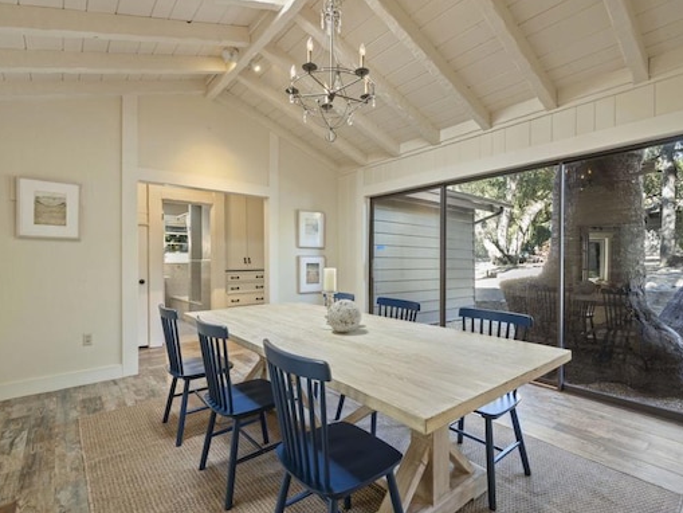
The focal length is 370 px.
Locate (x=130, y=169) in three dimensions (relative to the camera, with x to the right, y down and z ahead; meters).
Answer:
(-2.17, -0.89, 3.78)

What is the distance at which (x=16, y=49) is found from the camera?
2745mm

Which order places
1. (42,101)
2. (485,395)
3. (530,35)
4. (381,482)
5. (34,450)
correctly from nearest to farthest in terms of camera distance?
(485,395) → (381,482) → (34,450) → (530,35) → (42,101)

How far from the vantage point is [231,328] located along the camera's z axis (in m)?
2.34

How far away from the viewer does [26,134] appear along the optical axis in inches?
127

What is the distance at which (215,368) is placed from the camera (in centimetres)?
194

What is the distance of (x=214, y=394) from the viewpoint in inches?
78.6

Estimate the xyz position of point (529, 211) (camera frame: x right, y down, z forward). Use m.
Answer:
(1.80, -0.43, 3.61)

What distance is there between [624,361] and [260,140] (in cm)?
445

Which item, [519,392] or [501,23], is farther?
[519,392]

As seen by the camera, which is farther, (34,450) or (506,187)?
(506,187)

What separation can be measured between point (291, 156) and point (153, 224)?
2.07 metres

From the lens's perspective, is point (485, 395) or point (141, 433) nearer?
point (485, 395)

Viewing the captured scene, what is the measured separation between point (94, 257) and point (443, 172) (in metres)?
3.69

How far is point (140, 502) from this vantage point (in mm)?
1812

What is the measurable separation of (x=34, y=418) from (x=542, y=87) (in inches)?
185

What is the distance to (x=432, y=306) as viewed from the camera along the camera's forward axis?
4478mm

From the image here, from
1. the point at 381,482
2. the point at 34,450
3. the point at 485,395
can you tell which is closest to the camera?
the point at 485,395

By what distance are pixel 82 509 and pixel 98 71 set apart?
3.14 meters

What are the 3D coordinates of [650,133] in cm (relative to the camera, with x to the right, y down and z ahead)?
(223, -89, 275)

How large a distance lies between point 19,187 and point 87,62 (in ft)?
4.04

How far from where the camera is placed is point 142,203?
4839mm

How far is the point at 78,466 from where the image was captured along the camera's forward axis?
2.12 metres
